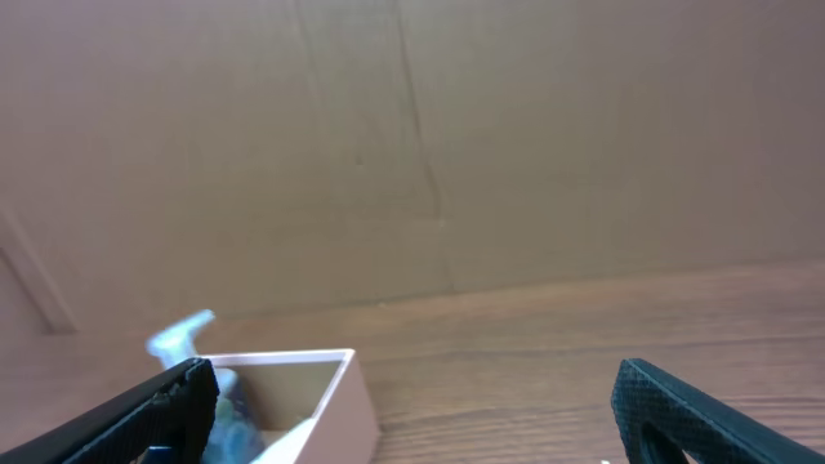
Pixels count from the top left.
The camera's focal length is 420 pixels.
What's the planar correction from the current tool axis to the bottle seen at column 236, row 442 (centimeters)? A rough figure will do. left by 16 cm, then down by 27 cm
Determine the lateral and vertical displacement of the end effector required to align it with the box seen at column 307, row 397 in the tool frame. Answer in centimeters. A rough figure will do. left by 11 cm, then down by 26 cm
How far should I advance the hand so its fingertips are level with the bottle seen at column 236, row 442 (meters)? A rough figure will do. around 0.20 m
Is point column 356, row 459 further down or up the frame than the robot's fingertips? down
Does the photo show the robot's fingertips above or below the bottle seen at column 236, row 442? above
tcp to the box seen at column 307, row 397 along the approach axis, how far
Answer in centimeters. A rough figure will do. around 25 cm
